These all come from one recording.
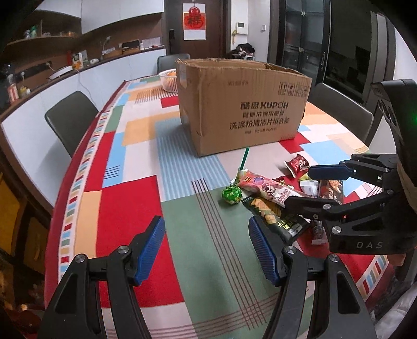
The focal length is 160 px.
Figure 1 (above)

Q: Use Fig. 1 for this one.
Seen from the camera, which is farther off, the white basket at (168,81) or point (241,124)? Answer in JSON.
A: {"value": "white basket at (168,81)"}
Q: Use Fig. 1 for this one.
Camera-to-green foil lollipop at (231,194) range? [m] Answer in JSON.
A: {"value_m": 0.197}
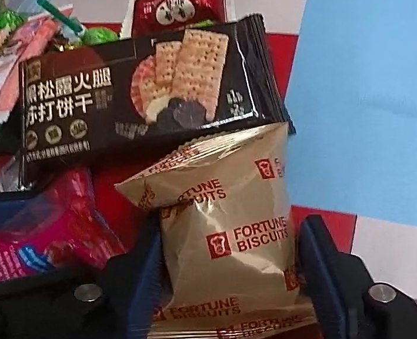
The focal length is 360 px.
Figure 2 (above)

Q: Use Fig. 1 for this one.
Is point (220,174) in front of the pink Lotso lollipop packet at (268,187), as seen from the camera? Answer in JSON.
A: {"value": false}
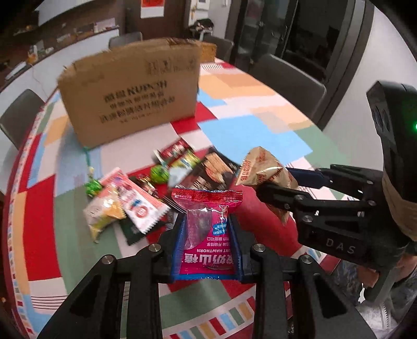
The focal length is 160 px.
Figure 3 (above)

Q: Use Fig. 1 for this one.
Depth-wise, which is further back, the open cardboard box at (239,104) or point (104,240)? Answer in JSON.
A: {"value": "open cardboard box at (239,104)"}
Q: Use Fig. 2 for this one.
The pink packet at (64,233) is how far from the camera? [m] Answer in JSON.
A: {"value_m": 0.127}
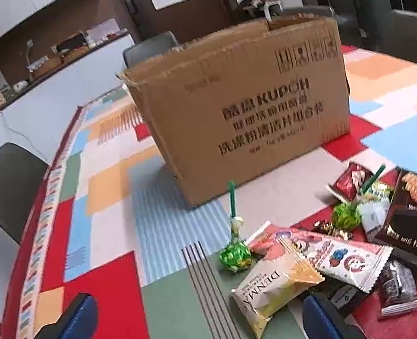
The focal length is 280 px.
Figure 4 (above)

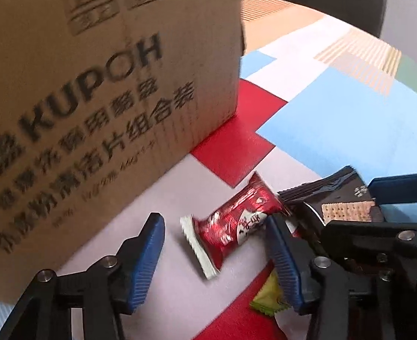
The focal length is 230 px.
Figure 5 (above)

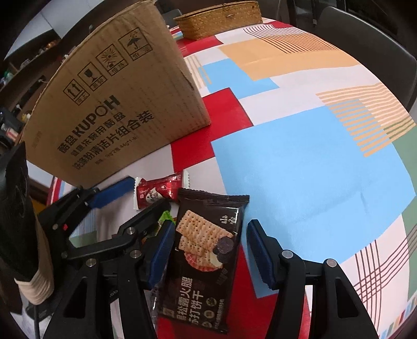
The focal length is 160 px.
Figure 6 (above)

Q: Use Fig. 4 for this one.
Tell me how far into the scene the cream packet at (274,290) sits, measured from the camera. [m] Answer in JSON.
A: {"value_m": 0.167}
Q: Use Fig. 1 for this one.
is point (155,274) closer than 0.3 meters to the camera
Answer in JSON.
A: {"value": true}
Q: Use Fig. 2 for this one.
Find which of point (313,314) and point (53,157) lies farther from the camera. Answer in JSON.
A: {"value": "point (53,157)"}
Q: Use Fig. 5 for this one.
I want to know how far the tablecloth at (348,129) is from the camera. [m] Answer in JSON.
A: {"value_m": 0.169}
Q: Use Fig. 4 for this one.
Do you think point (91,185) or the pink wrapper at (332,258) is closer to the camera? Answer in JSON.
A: {"value": "pink wrapper at (332,258)"}
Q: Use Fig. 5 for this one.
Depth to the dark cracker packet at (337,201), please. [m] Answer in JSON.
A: {"value_m": 0.117}
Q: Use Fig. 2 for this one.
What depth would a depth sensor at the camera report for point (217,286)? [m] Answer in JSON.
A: {"value_m": 0.104}
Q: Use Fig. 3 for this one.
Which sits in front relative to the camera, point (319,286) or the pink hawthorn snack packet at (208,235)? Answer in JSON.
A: {"value": "point (319,286)"}
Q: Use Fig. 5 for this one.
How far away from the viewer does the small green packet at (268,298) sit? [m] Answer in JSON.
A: {"value_m": 0.101}
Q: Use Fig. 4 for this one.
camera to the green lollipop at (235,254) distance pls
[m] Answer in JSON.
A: {"value_m": 0.218}
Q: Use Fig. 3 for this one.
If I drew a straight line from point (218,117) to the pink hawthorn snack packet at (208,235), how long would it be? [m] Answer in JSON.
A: {"value_m": 0.288}
